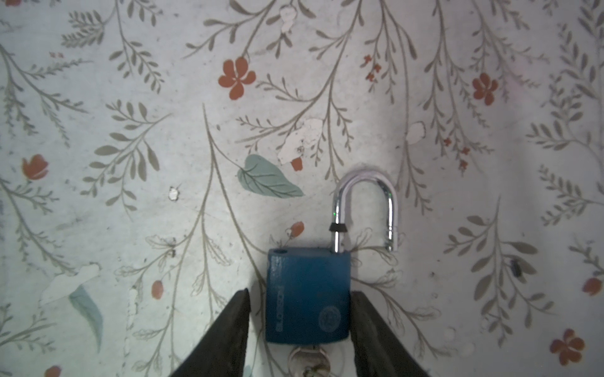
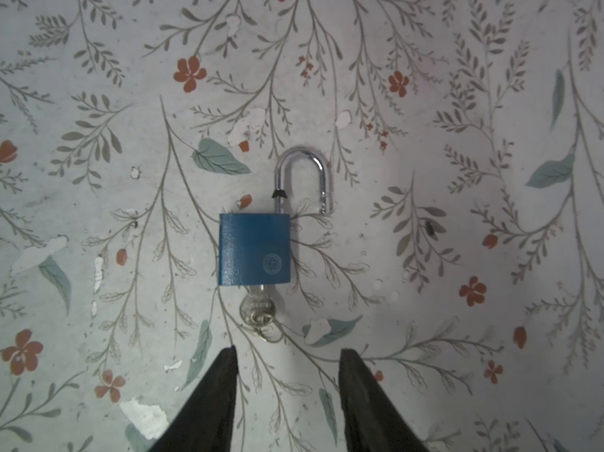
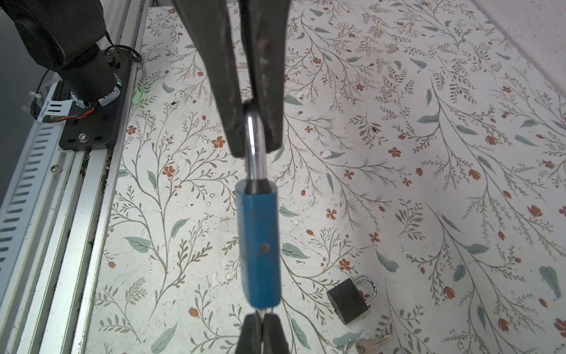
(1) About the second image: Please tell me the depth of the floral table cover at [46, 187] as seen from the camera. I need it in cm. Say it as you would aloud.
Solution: Thirteen centimetres.
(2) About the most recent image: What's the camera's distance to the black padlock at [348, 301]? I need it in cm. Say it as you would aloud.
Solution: Twenty-five centimetres.
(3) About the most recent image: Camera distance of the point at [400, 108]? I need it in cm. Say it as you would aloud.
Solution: Forty-one centimetres.
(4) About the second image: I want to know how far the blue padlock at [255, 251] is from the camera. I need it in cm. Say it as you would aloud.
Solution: Thirteen centimetres.
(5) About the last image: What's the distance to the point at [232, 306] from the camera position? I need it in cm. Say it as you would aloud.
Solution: Twenty-five centimetres.
